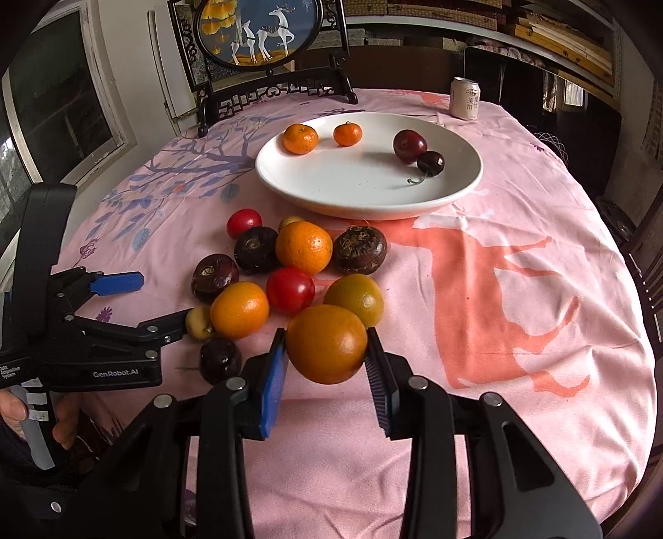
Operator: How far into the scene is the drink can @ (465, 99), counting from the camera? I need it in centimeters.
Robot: about 37.2 centimeters
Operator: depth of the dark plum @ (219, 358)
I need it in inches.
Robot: about 5.1 inches
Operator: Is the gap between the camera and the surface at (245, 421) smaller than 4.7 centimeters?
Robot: no
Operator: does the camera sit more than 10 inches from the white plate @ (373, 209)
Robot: no
